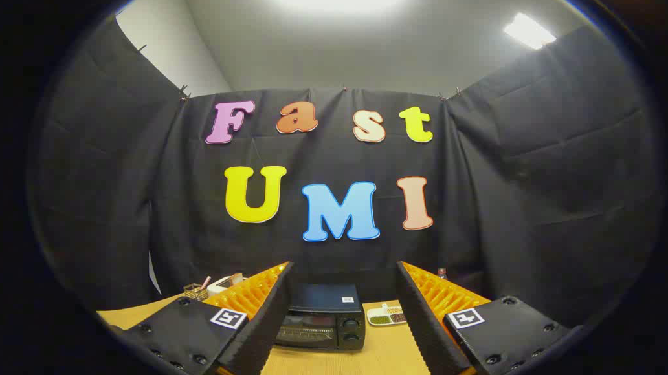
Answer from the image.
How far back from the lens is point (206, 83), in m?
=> That's 2.226 m.
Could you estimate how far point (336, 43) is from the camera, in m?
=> Depth: 2.064 m.
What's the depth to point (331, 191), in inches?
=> Roughly 39.5 in.
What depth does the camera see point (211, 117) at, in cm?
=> Roughly 112.4 cm.
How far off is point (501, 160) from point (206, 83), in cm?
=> Looks like 335.7 cm.
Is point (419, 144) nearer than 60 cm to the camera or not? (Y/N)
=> N.
